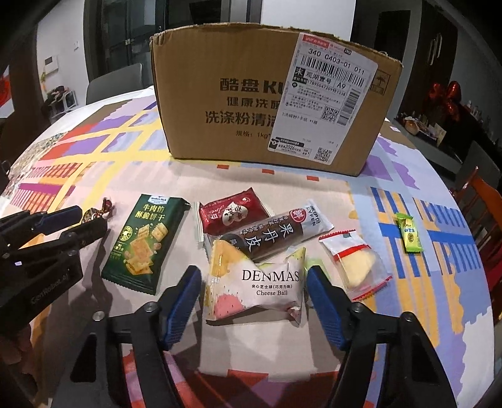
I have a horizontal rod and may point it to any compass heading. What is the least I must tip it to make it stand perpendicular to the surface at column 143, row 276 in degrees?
72 degrees
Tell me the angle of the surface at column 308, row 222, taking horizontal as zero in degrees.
33 degrees
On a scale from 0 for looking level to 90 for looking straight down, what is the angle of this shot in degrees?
48 degrees
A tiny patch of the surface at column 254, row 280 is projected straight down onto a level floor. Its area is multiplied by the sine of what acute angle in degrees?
71 degrees
